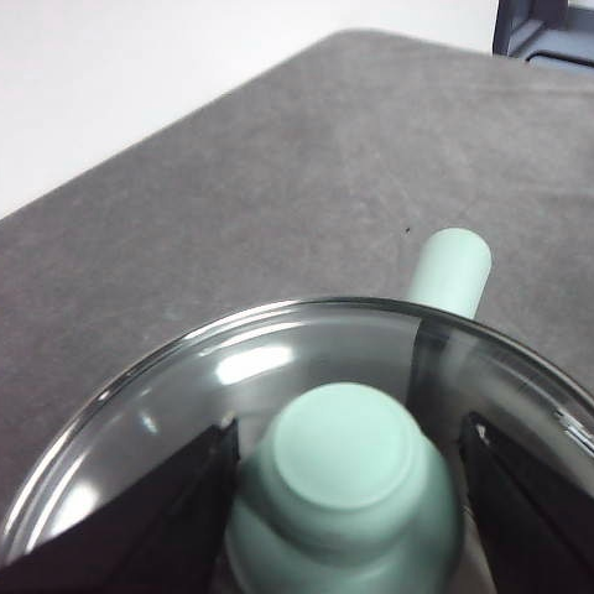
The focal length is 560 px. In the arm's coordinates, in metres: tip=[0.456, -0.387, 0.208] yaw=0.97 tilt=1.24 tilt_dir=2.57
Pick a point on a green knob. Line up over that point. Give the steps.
Green knob: pixel (345, 484)
Spot straight below the gripper: (354, 432)
Error right in the image ≈ -0.001 m
Error up in the image ≈ -0.020 m
Image right, in the arm's axes = (cos(yaw), sin(yaw)) = (cos(0.97), sin(0.97)) = (0.565, 0.825)
Image up, in the arm's axes = (-sin(yaw), cos(yaw)) = (-0.825, 0.565)
Move = error right × image right + error up × image up = -0.001 × (0.565, 0.825) + (-0.020) × (-0.825, 0.565) = (0.016, -0.012) m
New position = tip + move = (0.456, -0.387) + (0.016, -0.012) = (0.472, -0.399) m
Length of the move = √(0.016² + (-0.012)²) = 0.02000 m
Lined up already (within 0.02 m)? 0.02000 ≥ 0.02, so no
